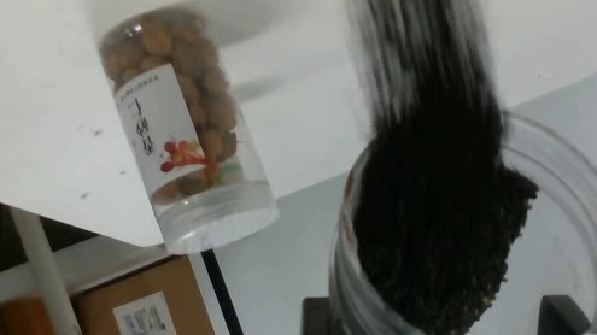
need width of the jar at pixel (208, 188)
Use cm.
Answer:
Best guess: 6.0 cm.
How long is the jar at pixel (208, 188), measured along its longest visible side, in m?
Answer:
0.129 m end to end.
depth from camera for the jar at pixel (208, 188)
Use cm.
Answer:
About 37.0 cm.
